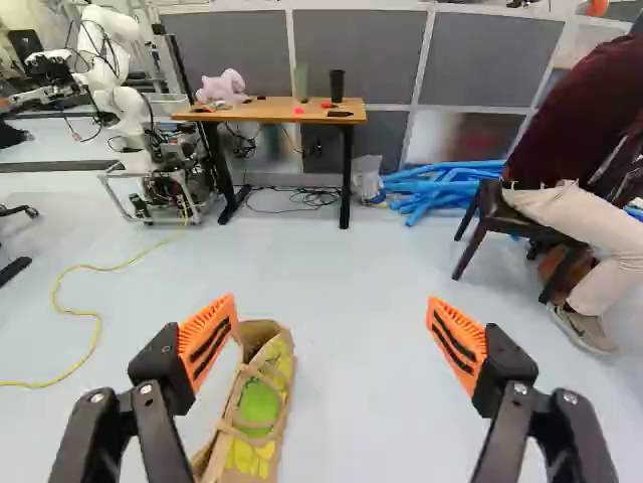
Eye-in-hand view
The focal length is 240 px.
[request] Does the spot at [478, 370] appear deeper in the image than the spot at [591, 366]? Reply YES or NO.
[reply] NO.
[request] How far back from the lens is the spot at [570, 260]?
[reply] 42.1 inches or so.
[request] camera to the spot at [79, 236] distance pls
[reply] 65.3 inches, roughly.
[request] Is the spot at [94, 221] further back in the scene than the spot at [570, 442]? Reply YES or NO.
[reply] YES.
